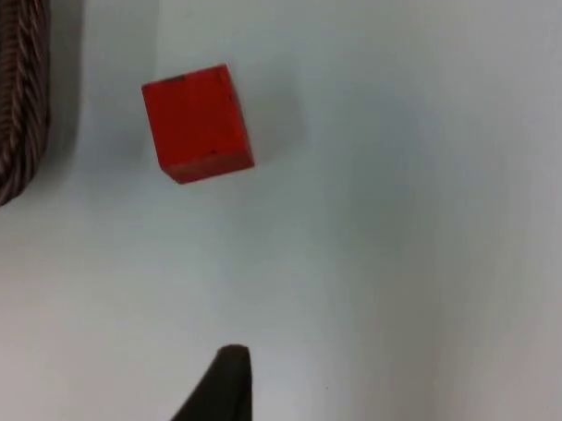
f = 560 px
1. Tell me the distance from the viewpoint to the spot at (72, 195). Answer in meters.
0.348 m
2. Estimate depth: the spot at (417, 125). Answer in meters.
0.341 m
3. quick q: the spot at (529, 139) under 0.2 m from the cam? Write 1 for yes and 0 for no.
0
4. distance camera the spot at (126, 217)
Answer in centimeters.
34.4 cm
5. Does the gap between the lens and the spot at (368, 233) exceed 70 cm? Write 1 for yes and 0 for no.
0
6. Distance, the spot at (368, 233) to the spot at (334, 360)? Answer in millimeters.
77 mm
